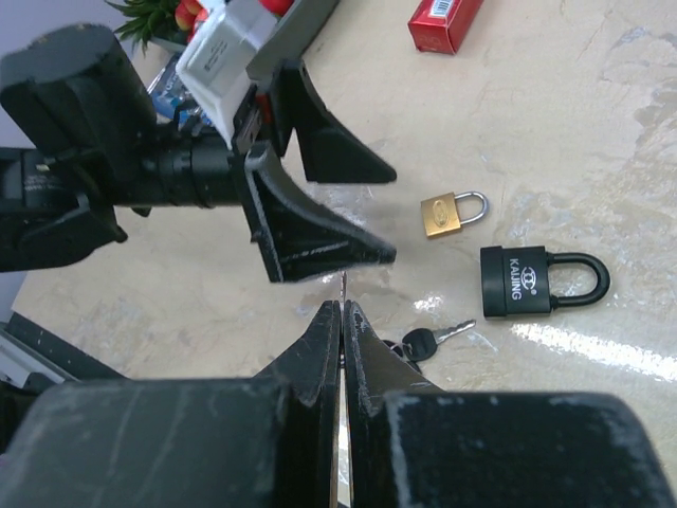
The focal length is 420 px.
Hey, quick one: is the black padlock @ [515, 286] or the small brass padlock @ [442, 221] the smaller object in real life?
the small brass padlock
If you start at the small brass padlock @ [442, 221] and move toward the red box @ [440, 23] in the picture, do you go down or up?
up
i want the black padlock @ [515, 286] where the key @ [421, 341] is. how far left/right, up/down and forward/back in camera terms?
2.5 inches to the left; 1.9 inches down; 1.6 inches forward
